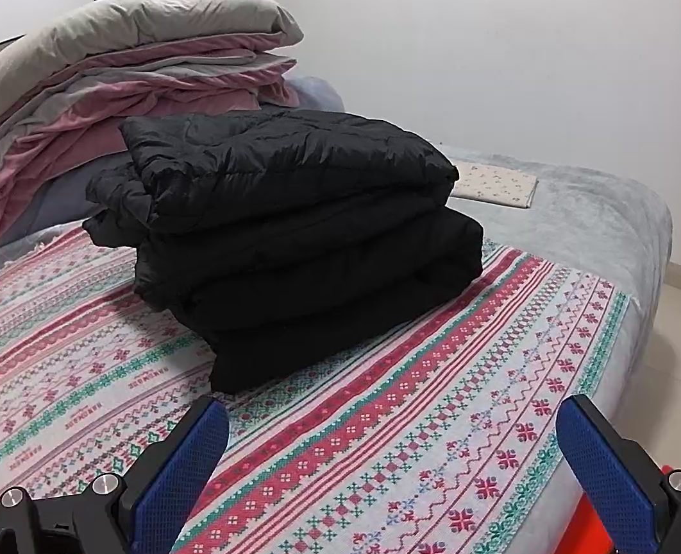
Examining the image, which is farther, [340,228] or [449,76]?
[449,76]

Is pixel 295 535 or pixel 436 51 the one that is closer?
pixel 295 535

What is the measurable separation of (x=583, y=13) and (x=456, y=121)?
78.8cm

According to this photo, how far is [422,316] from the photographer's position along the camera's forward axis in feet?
1.229

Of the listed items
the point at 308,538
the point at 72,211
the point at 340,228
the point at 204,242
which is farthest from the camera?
the point at 72,211

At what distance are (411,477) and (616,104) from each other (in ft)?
5.123

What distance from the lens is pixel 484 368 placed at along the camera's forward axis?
0.997 feet

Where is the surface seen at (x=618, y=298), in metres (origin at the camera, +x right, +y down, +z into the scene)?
(0.321, 0.025, 0.379)

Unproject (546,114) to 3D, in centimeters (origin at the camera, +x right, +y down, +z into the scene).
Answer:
(82.0, -67.4, 136.3)

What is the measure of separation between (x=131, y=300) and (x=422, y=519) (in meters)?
0.380

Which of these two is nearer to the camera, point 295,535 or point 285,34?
point 295,535

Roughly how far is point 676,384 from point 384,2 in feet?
6.698

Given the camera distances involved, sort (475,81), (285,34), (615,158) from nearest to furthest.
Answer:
(285,34), (615,158), (475,81)

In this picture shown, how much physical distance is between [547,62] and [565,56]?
0.083 meters

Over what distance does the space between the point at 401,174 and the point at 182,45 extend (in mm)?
648

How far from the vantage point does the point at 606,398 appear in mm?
272

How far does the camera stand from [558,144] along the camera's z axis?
54.35 inches

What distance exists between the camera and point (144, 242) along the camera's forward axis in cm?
26.5

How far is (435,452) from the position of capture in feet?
0.777

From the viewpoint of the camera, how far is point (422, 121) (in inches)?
70.90

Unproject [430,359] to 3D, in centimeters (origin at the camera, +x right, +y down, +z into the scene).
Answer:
(7.4, 6.8, 31.8)

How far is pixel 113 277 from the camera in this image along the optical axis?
0.461m

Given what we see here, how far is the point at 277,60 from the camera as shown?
812 millimetres
